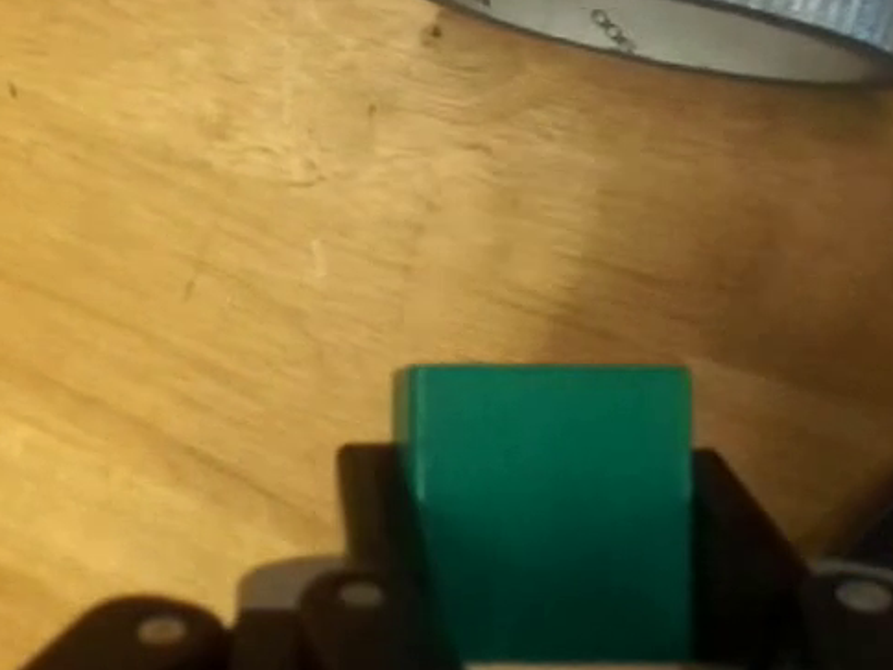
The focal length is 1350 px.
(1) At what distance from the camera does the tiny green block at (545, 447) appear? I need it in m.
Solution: 0.150 m, roughly.
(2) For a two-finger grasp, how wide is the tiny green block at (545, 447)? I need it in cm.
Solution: Close to 3.0 cm.
